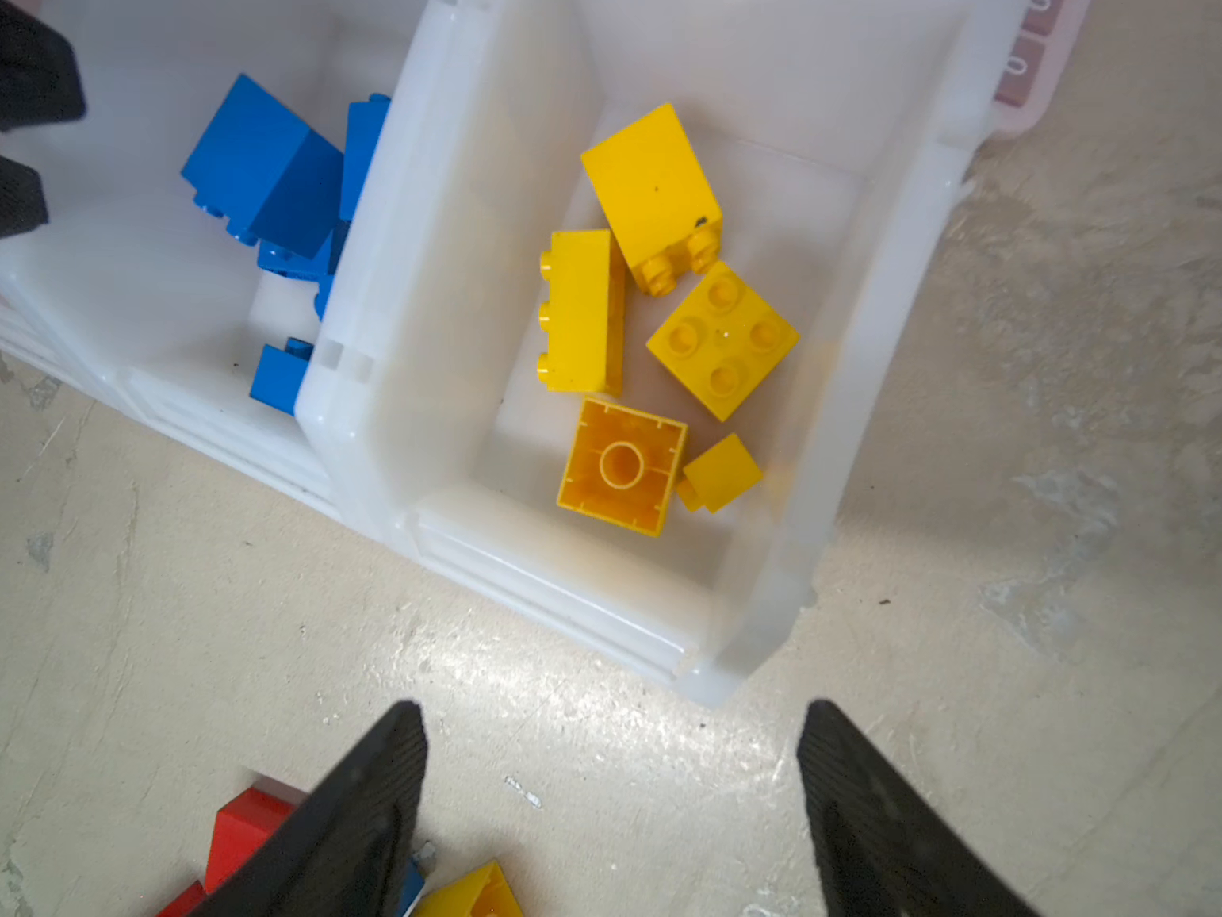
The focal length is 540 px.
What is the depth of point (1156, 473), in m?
0.169
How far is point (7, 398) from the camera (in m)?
0.260
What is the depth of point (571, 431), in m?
0.202
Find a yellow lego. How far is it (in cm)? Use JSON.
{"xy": [660, 208], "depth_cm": 16.5}
